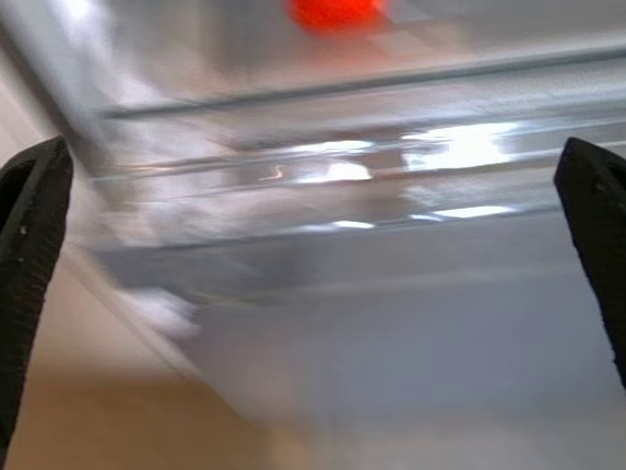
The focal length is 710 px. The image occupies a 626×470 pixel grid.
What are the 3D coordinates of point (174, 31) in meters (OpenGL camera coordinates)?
(-0.081, 0.118, -0.396)

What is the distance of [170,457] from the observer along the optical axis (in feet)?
3.784

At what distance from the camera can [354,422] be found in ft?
3.789

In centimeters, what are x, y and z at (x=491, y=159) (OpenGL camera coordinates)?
(10.4, 4.6, -42.8)

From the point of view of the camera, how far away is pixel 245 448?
1.152 meters

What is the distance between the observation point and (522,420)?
1.144 meters

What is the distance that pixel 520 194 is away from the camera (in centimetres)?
43.5

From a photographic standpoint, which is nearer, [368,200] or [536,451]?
[368,200]

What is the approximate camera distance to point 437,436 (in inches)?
44.96

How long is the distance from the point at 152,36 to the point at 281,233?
0.144m

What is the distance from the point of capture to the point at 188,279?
50.7 cm

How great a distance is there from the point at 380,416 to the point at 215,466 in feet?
0.894

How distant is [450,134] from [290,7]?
121 mm

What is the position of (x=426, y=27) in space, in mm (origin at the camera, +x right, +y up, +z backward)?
(65, 121, -409)

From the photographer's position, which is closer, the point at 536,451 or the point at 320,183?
the point at 320,183

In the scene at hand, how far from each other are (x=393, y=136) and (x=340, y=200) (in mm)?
50

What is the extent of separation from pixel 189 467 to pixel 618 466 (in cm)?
65.1

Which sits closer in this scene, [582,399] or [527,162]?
[527,162]

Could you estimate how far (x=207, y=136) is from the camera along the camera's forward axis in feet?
1.413

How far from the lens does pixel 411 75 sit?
415 mm

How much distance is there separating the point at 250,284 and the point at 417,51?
0.703 feet
